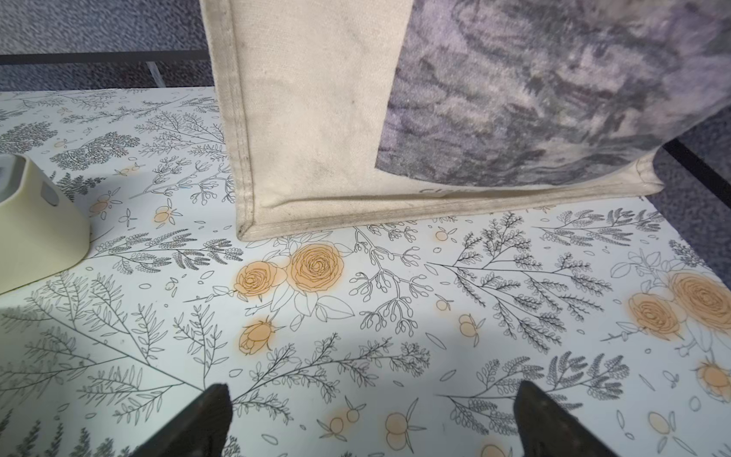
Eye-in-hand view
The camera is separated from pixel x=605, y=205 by 9.5 inches.
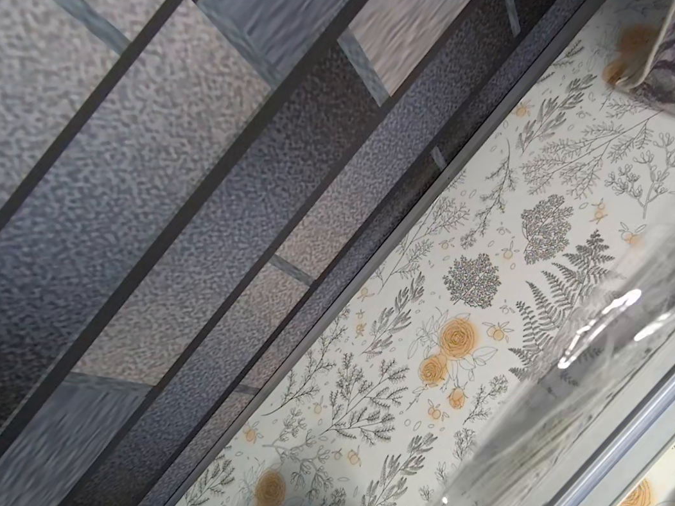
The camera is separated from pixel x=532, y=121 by 18.7 inches.
